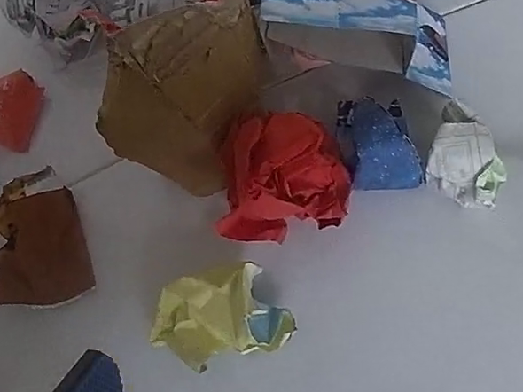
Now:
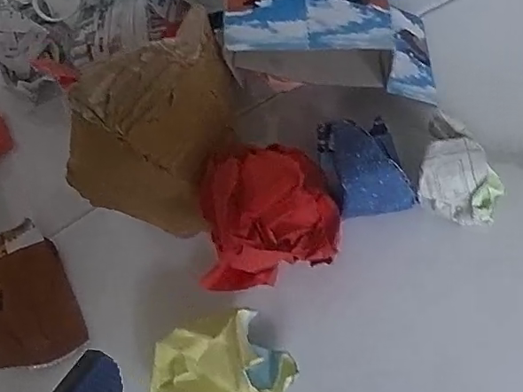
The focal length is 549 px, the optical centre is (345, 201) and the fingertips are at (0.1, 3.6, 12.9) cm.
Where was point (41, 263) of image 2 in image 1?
[57, 210]
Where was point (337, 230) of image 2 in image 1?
[347, 195]
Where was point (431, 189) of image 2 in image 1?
[439, 167]
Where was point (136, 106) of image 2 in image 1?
[174, 58]
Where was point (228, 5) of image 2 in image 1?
out of view
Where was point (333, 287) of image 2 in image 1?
[339, 254]
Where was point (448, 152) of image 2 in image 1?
[458, 133]
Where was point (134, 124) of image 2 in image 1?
[170, 75]
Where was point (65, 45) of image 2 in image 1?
[104, 9]
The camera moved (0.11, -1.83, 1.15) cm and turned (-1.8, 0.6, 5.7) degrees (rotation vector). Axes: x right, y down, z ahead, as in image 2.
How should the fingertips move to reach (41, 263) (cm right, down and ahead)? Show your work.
Same point in image 1: (57, 210)
Lens distortion: too large to triangulate
Depth by eye ≈ 22.2 cm
Right of the camera ≈ -13.9 cm
Down from the camera ≈ 2.8 cm
From the fingertips = (right, down, depth) − fingertips = (-13.9, 2.8, 22.2) − (0.1, 3.6, 12.9) = (-14.0, -0.8, 9.3) cm
Would the fingertips close on that exact spot? no
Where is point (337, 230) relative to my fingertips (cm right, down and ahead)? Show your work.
Same point in image 1: (347, 195)
Lens distortion: small
Without the rotation = (347, 195) rotated by (1.8, -0.6, -5.7) degrees = (340, 178)
Shift in y = 178 − 230 = -52 px
Pixels from centre = 178 − 201 = -23 px
Depth = (focal length × move down − pixels from centre × move ahead) / shift = (549 × (-1.83) − (-23) × 1.15) / (-52) = (-1004.67 − (-26.45)) / (-52) = -978.22 / (-52) = 18.8 cm
Right of the camera = (x − centre x) × depth / focal length = (337 − 345) × 18.8 / 549 = -0.3 cm
Down from the camera = (y − centre y) × depth / focal length = (230 − 201) × 18.8 / 549 = 1.0 cm
From the fingertips = (right, down, depth) − fingertips = (-0.3, 1.0, 18.8) − (0.1, 3.6, 12.9) = (-0.4, -2.6, 5.9) cm
Would the fingertips close on that exact spot? no
